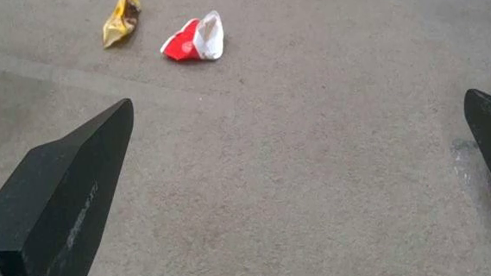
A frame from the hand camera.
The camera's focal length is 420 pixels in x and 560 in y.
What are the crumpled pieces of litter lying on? a grey-brown surface
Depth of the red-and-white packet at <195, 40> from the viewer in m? About 0.922 m.
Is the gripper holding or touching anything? No, the gripper is open and nothing is between its fingers.
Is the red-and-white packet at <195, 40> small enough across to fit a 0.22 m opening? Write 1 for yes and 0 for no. 1
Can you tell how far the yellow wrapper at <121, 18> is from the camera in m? About 0.978 m.
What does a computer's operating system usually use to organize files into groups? folders, also called directories
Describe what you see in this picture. Two crumpled wrappers lie on a plain grey-brown surface, with the dark fingers of a gripper visible at the left and right edges.
